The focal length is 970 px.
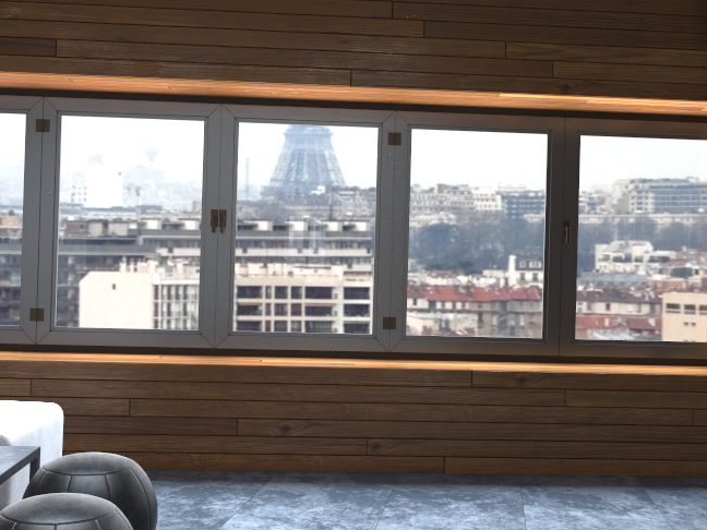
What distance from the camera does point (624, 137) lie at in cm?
547

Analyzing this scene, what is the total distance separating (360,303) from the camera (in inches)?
212

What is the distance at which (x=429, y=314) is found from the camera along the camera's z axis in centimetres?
541

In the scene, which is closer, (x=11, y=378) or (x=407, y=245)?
(x=11, y=378)

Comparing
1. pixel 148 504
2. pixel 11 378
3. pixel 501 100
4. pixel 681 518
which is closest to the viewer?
pixel 148 504

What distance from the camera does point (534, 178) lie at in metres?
5.44

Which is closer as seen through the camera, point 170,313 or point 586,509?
point 586,509

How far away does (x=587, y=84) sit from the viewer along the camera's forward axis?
16.3 feet

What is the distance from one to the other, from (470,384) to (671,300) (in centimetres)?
139

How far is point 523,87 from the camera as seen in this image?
4.95 meters

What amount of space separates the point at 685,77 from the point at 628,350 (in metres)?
1.53

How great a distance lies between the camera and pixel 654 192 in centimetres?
548

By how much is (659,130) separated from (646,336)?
1.17 metres

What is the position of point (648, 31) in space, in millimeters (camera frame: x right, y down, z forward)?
(1534, -1216, 4997)

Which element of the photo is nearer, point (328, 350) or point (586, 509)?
point (586, 509)

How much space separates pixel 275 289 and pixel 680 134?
245 cm

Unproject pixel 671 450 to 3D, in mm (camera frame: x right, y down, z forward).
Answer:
(1648, 964, 5003)

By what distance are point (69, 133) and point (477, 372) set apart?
2546 mm

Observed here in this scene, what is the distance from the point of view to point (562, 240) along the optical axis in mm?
5427

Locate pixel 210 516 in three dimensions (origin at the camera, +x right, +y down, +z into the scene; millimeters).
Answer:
(-590, 1034, 3998)

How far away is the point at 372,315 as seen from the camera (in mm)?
5387

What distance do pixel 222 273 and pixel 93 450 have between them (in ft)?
3.79

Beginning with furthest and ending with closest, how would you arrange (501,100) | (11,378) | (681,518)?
(501,100)
(11,378)
(681,518)
